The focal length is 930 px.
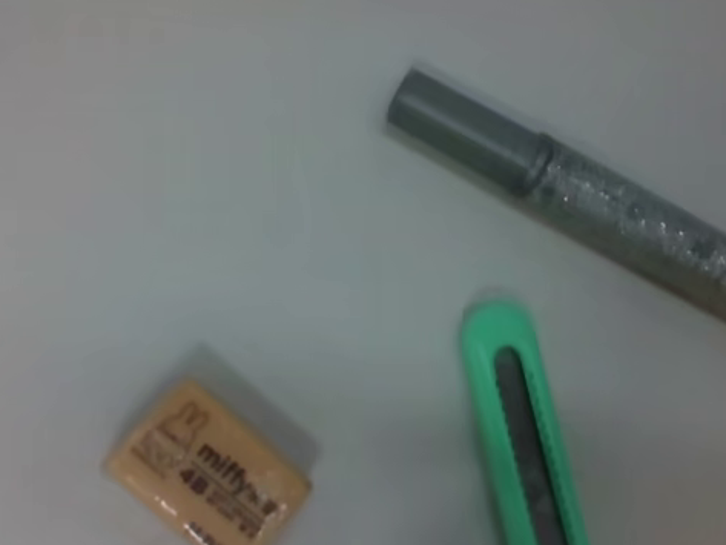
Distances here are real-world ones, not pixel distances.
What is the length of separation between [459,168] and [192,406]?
74 mm

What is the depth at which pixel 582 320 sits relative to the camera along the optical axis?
0.640 ft

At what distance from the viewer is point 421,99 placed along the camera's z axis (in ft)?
0.607

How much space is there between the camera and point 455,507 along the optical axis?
0.600ft

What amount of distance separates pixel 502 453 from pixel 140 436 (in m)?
0.068

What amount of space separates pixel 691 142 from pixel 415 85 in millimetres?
66

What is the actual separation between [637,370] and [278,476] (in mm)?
81

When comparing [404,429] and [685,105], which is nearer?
[404,429]

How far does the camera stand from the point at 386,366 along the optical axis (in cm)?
18.5

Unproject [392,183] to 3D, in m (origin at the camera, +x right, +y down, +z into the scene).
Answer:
(0.006, -0.018, 0.191)

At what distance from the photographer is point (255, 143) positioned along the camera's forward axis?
18.7cm

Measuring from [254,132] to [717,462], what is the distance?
0.390 feet

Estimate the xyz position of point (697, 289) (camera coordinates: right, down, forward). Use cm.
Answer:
(7.0, 0.4, 19.4)

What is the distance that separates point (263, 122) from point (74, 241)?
4.4 centimetres

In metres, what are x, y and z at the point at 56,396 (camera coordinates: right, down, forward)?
(-0.056, 0.023, 0.171)

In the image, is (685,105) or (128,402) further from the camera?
(685,105)

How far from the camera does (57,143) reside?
0.179 meters

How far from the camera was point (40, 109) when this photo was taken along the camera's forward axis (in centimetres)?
17.9

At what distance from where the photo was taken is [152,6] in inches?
7.35

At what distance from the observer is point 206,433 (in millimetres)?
164

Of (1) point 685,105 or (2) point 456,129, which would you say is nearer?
(2) point 456,129
